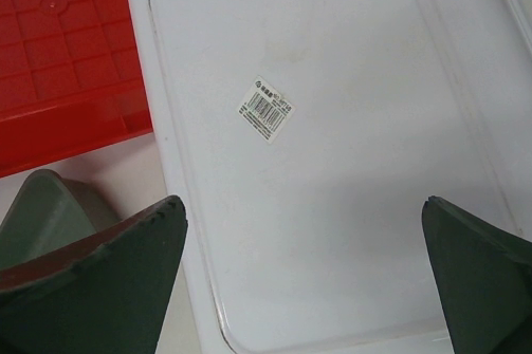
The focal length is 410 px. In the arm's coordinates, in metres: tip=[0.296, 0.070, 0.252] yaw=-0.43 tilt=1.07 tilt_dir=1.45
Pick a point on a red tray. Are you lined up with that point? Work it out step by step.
Red tray: pixel (56, 90)
Going straight down, the gripper lands at: (384, 204)
Gap right in the image ≈ -0.353 m
Gap up in the image ≈ 0.112 m
Image right, in the arm's axes = (cos(yaw), sin(yaw)) = (cos(-0.43), sin(-0.43)) = (0.909, -0.417)
Image up, in the arm's axes = (-sin(yaw), cos(yaw)) = (0.417, 0.909)
Move = gap right × image right + gap up × image up = -0.353 × (0.909, -0.417) + 0.112 × (0.417, 0.909) = (-0.274, 0.249) m
Goal = tip + move = (0.296, 0.070) + (-0.274, 0.249) = (0.022, 0.319) m
Length of the move = √((-0.274)² + 0.249²) = 0.370 m
Lined up (within 0.02 m)? 0.370 ≥ 0.02, so no
